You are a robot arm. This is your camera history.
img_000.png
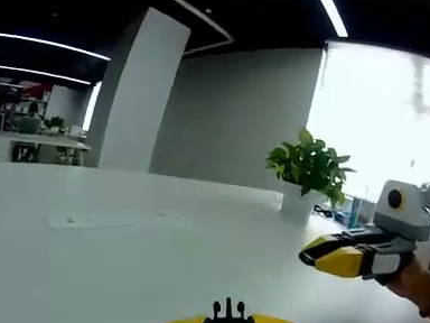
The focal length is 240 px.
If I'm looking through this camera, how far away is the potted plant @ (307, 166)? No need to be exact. 0.9 m.
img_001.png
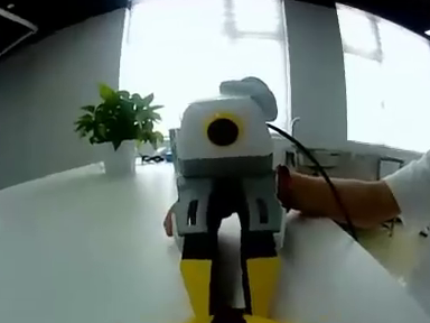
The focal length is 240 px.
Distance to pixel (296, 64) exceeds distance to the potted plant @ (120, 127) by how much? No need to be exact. 1.4 m.
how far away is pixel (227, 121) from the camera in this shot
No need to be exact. 0.2 m.
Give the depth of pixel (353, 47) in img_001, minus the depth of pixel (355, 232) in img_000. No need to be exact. 2.0 m.
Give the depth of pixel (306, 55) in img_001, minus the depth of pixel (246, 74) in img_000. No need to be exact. -0.8 m.
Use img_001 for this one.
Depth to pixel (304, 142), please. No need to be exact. 2.3 m.
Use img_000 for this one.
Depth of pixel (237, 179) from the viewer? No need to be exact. 2.8 m.
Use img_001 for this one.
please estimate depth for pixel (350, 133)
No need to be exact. 2.3 m.
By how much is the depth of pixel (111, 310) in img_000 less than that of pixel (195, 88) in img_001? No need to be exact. 2.1 m.
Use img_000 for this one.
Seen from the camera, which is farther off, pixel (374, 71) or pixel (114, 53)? Pixel (114, 53).
